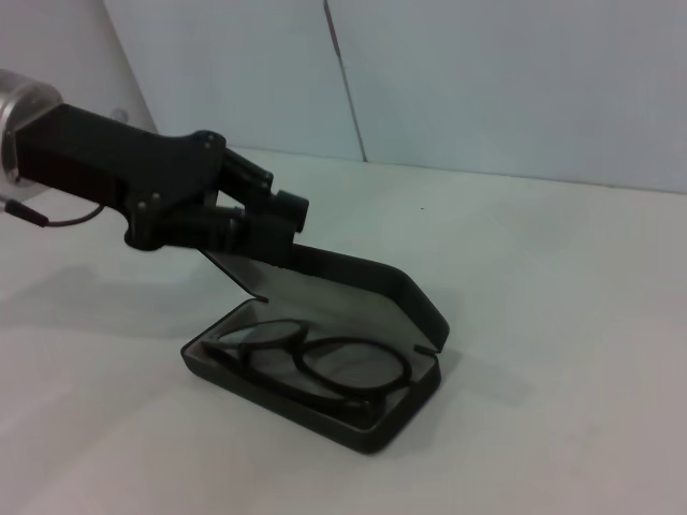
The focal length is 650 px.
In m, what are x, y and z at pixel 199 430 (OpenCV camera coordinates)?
(-0.088, 0.100, 0.380)

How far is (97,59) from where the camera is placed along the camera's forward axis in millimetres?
920

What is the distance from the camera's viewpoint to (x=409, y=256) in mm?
504

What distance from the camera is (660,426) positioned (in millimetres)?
318

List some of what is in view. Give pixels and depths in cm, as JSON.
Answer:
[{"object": "lid", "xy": [344, 288], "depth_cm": 34.5}, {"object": "case", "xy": [280, 403], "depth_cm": 36.9}]

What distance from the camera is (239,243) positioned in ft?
1.038

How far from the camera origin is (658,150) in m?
0.489

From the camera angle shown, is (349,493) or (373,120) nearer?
(349,493)

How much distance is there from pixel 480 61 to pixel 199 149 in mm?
299

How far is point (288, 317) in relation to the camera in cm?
42.8

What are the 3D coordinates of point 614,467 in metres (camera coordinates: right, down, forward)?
(0.122, 0.096, 0.303)

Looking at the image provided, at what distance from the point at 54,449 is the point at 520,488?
0.891 feet

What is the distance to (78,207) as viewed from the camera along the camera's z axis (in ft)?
2.486

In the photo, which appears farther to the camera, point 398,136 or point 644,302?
point 398,136

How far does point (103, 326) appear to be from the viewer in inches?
19.95

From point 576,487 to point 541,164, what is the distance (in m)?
0.325

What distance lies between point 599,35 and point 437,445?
0.317 metres

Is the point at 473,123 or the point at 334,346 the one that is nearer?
the point at 334,346
